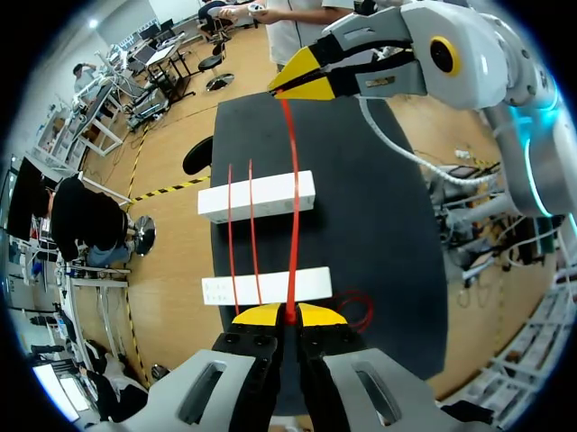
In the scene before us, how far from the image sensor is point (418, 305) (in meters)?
0.430

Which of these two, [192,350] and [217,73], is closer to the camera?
[192,350]

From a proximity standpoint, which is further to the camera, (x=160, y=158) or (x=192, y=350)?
(x=160, y=158)

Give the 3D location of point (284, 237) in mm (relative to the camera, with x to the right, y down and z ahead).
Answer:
(-22, 39, 504)

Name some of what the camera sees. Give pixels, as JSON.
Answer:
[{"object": "tape", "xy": [296, 216]}]

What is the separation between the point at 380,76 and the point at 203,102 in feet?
7.560

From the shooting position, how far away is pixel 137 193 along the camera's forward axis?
4.874 feet

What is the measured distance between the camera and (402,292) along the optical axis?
0.445m

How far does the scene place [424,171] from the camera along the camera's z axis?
134.6 centimetres

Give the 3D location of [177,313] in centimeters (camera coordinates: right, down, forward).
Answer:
(-91.9, 72.7, 119.2)

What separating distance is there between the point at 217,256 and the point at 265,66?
2438mm

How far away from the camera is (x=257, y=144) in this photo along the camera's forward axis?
57.6 cm

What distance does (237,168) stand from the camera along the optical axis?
0.560 meters

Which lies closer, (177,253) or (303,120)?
(303,120)

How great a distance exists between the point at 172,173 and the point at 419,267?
74.81 inches

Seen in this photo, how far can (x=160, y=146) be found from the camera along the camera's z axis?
159.4cm

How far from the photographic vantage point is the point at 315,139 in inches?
22.34

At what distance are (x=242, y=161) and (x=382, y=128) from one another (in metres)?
0.497
